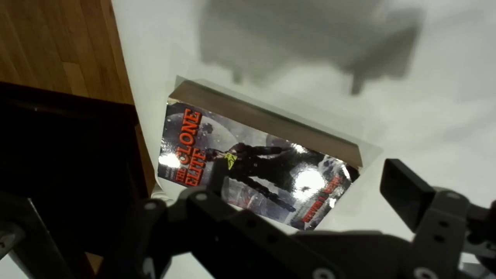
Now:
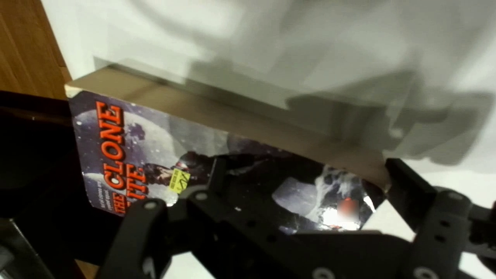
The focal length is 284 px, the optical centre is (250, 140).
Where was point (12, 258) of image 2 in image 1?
[23, 236]
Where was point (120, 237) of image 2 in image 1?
on the gripper
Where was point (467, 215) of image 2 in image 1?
on the gripper
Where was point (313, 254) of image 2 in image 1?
on the gripper
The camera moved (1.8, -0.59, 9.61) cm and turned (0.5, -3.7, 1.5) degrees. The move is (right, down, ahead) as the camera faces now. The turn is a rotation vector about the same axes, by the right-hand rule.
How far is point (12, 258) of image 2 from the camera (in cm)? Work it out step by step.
Same point in image 1: (23, 236)
Lens distortion: small
Without the rotation = (23, 236) rotated by (-0.5, 3.7, -1.5) degrees = (53, 240)
Disparity in x = 53 − 12 = 41 px
Pixels from centre = 53 − 250 = -197 px
Depth = (focal length × move right − pixels from centre × move ahead) / disparity = (284 × 1.8 − (-197) × 9.61) / 41 = (511.2 − (-1893.17)) / 41 = 2404.37 / 41 = 58.6 cm
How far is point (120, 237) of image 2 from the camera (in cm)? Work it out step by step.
Same point in image 1: it moves with the camera, so can't triangulate
Estimated depth ≈ 9.2 cm
